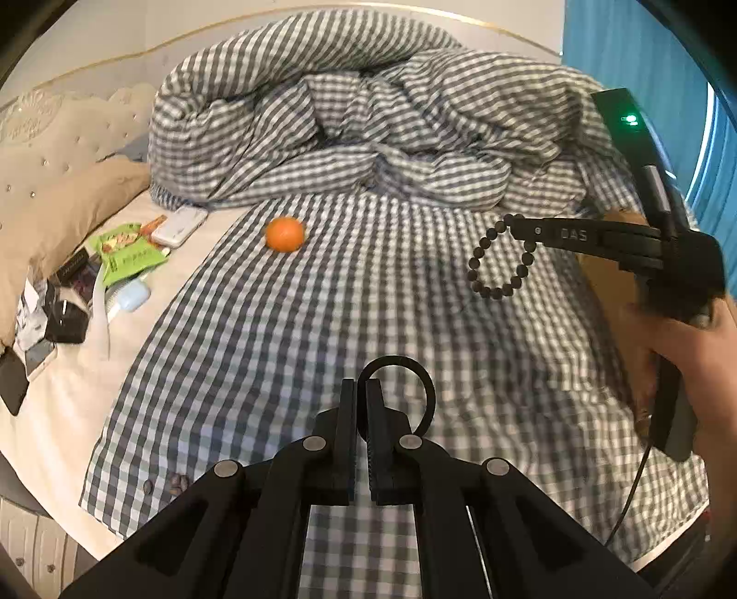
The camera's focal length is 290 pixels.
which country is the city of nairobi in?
nairobi is in kenya.
Find the real distance, not the image one, between the object at <131, 295> and the object at <180, 226>. I need it in centimeters. Roughly is fine. Just the number.
16
Compute the depth of the orange at <286, 233> in camera coordinates. I need it in centimeters. Roughly is fine. Just the number.
36
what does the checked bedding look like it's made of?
it looks like a soft woven fabric, maybe cotton.
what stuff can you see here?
there's a bed with a checked sheet and bunched-up duvet, an orange, a string of dark beads, a green packet, a tan pillow, some small clutter, blue curtains and a hand holding a black device.
how wide would u say the orange at <286, 233> is
I need it in centimeters. Roughly is fine. Just the number.
6
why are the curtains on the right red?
they're actually blue
